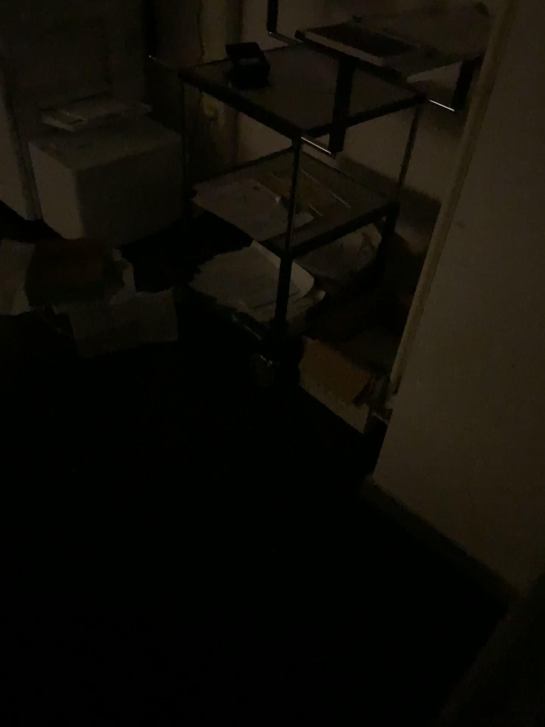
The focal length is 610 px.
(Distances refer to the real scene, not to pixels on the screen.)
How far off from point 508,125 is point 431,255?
351 mm

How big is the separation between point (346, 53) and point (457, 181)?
0.35 m

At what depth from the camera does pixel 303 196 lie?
6.30ft

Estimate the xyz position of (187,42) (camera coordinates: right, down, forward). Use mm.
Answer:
(-357, -1330, 2572)

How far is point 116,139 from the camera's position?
8.16 feet

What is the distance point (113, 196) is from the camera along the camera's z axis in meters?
2.45

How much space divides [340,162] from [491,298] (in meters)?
1.11

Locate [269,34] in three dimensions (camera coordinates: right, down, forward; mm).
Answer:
(-6, -1220, 2297)

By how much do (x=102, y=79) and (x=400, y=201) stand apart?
139 centimetres

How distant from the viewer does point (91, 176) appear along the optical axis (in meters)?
2.35

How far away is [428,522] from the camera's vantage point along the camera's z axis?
65.2 inches

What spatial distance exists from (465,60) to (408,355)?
67cm

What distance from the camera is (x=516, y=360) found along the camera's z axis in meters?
1.20

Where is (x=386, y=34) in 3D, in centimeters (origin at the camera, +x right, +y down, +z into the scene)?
(26, -73, 138)

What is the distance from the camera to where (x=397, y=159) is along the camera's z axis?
213 centimetres

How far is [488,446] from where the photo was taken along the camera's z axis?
1.36 meters

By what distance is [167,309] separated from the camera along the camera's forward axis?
233 centimetres
